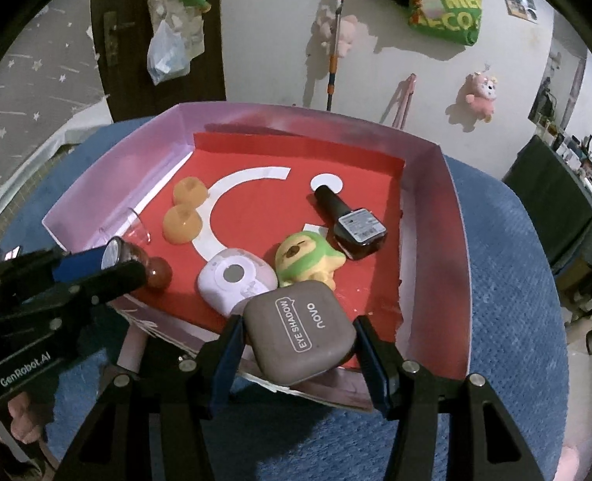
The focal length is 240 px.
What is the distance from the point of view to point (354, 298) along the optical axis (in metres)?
0.162

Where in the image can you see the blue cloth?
(512, 301)

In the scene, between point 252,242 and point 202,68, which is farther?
point 202,68

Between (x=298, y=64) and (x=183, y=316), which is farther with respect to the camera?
(x=298, y=64)

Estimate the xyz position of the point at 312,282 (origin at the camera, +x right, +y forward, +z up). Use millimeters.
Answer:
(9, 122, -22)

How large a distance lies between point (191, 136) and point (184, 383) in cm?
31.0

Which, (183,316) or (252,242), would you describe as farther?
(252,242)

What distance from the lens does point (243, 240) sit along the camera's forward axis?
0.196 metres

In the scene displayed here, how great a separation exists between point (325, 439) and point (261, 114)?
11.61 inches

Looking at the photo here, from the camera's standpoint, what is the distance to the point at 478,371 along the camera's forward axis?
12.3 centimetres

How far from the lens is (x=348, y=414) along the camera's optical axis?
0.375 ft

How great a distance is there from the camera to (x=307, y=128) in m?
0.234

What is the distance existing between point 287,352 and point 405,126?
53.42 inches

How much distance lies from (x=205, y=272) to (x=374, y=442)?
0.156m

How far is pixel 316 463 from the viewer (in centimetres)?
9.4

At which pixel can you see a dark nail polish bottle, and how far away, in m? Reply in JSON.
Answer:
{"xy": [352, 223], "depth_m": 0.180}

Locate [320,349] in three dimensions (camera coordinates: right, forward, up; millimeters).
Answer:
(10, 94, -47)

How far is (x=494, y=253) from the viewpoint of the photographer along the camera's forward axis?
19.7cm

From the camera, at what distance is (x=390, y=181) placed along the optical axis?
0.783 feet

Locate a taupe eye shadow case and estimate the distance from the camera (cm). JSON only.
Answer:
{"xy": [298, 332], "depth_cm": 10.1}
